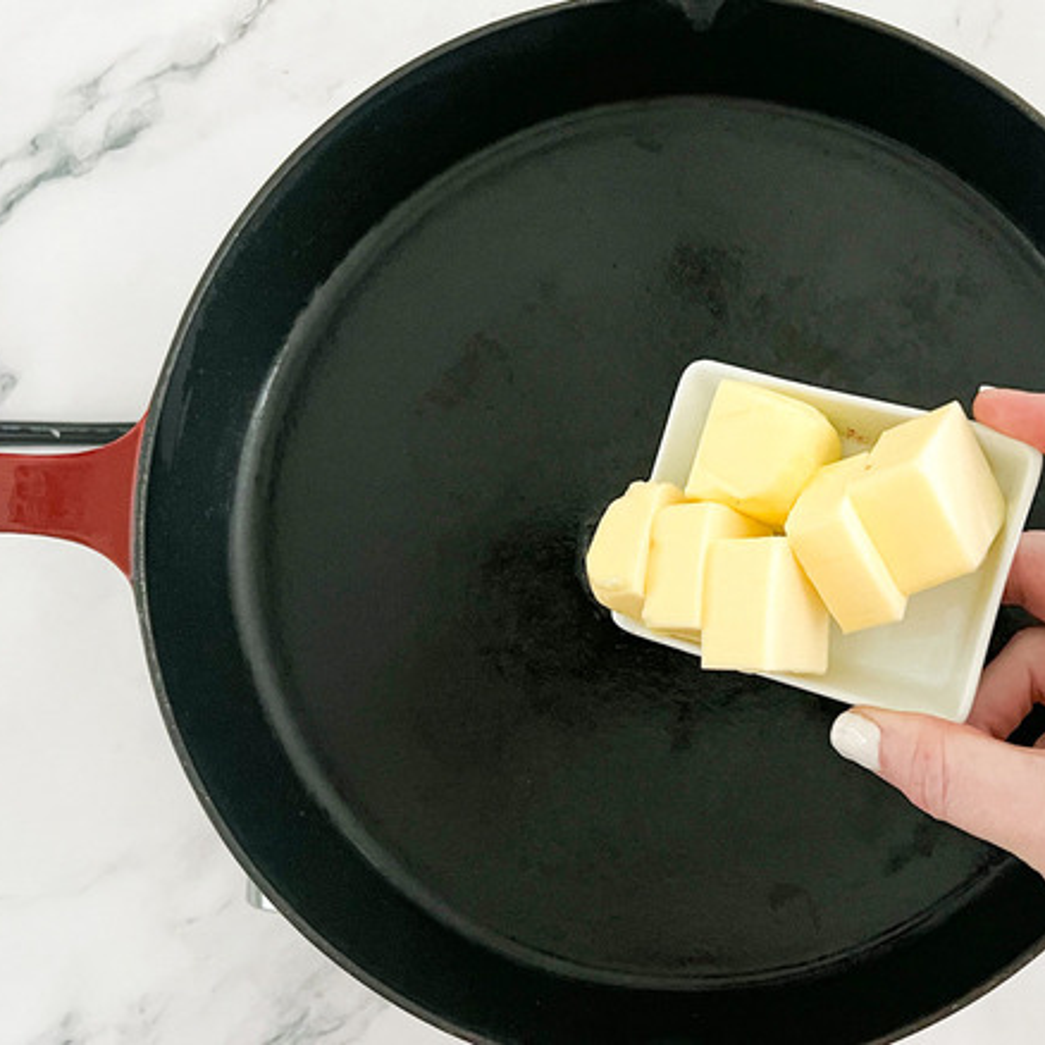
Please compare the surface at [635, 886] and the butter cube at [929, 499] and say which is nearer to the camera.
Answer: butter cube at [929, 499]
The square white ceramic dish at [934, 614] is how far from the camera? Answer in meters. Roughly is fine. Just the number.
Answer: 0.41
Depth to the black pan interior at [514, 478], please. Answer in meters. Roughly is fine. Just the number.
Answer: 0.45
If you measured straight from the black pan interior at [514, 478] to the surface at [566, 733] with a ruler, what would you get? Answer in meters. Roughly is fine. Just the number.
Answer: 0.07
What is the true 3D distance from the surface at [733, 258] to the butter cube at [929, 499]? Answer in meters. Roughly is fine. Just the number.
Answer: 0.12
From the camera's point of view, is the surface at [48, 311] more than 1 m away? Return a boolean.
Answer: False
